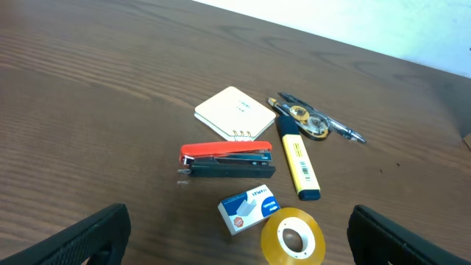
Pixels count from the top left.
### If you read the photo like a line of Hebrew text, does the correction tape dispenser come after or before the middle?
Before.

### Would the correction tape dispenser lead if the correction tape dispenser and the tape roll got reeled in toward the camera together?
No.

### Considering only the correction tape dispenser and the tape roll, is the correction tape dispenser in the foreground or the background?
The background.

### In pixel coordinates where y counts downward from the top row, which of the tape roll or the correction tape dispenser has the smaller y value?
The correction tape dispenser.

